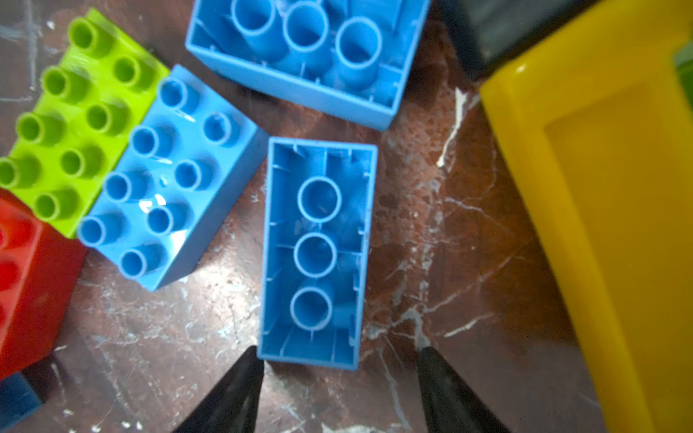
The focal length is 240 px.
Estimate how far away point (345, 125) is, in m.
0.09
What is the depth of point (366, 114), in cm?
7.5
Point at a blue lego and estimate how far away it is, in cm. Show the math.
Position in the image: (196, 152)
Edges: (118, 266), (225, 100)
Span in the image = sqrt((225 - 118)^2 + (266 - 100)^2) = 197 px
Physical span ≈ 6.0 cm
Distance from the camera = focal length * physical span / span in the image = 240 * 6.0 / 197 = 7.3 cm
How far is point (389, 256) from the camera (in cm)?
9.6
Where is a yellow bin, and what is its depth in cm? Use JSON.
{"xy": [590, 112], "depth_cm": 5.0}
